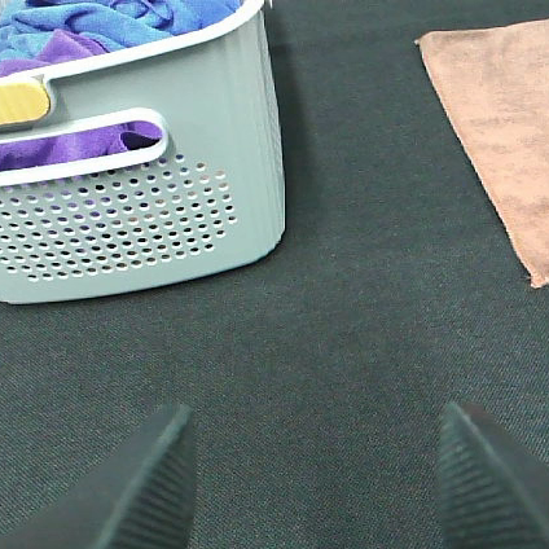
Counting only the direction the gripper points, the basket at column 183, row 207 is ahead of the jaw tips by 0.295 metres.
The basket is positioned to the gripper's left.
